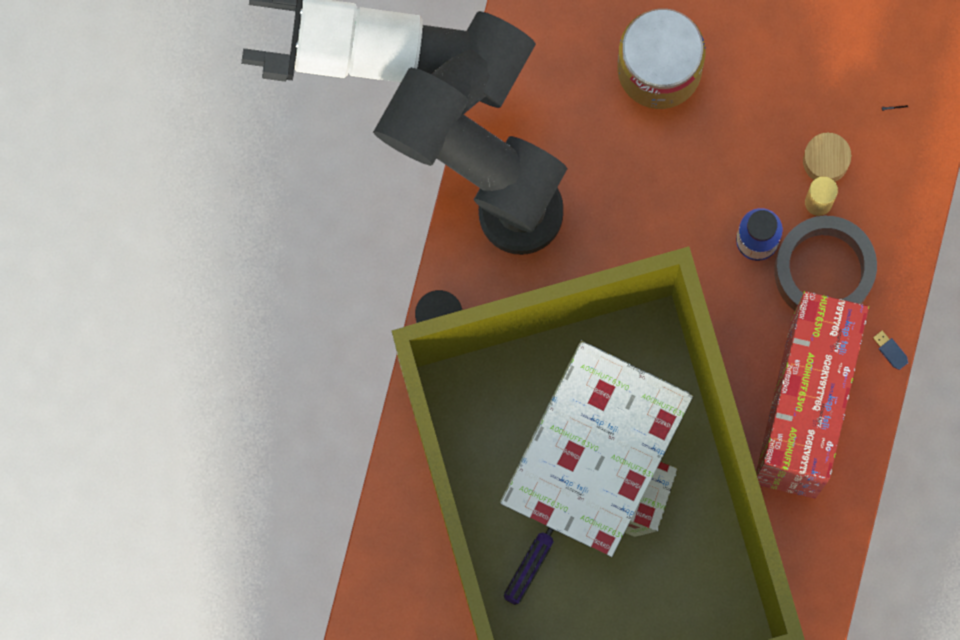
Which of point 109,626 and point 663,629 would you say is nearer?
point 663,629

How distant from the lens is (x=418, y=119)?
400.8 cm

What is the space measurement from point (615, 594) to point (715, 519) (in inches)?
4.99

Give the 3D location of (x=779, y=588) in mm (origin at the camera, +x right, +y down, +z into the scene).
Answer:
(287, 257, 4014)

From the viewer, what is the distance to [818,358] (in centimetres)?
405.8

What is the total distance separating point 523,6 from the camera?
431.8 cm

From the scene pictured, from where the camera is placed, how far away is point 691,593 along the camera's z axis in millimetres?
4231

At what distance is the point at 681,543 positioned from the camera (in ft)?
13.904

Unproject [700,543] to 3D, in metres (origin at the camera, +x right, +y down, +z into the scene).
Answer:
(0.223, 0.226, 4.238)

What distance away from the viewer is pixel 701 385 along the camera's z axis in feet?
13.833

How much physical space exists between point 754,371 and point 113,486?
95.7cm

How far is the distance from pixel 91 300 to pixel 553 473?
0.974m

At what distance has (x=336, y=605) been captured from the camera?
4237mm

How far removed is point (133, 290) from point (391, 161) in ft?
1.113

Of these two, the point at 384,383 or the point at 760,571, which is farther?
the point at 384,383

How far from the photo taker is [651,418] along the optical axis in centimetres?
412.3
